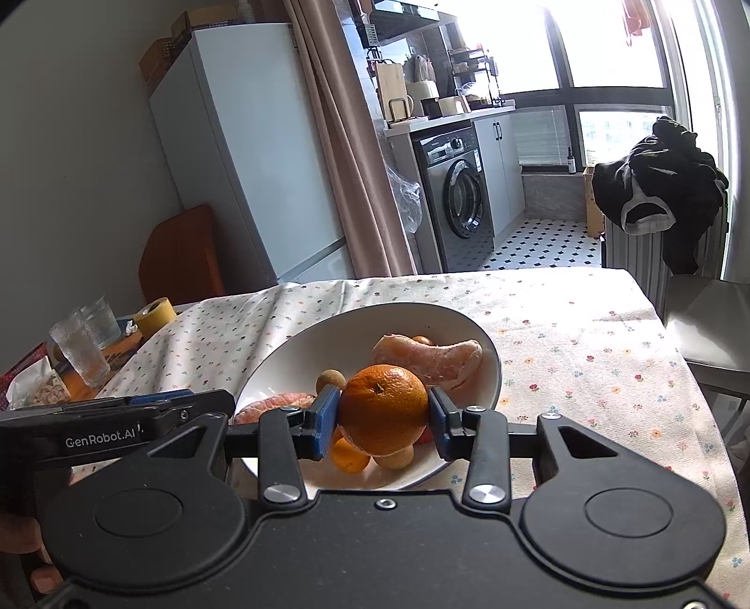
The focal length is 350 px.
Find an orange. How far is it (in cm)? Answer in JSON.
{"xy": [384, 400], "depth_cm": 11.9}
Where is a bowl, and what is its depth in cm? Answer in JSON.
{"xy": [342, 341], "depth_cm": 32.5}
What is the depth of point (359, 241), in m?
1.261
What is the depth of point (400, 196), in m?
1.422
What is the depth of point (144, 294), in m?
1.137
